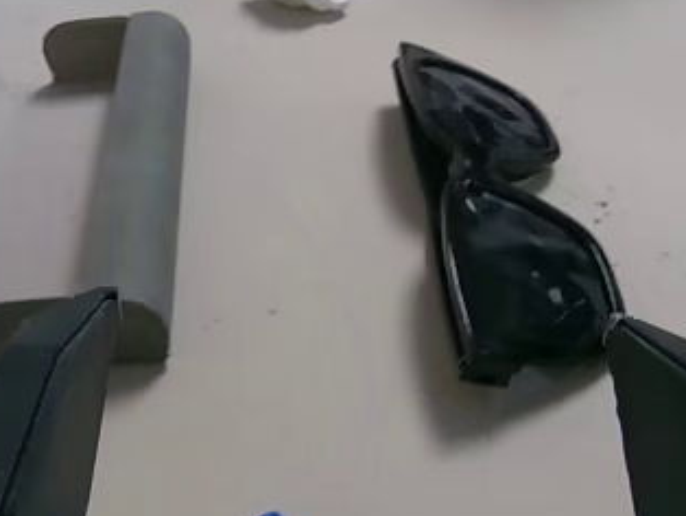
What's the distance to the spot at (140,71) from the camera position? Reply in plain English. Approximately 300 millimetres.
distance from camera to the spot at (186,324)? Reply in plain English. Maybe 255 millimetres.
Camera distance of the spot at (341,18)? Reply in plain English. I'd estimate 380 millimetres.
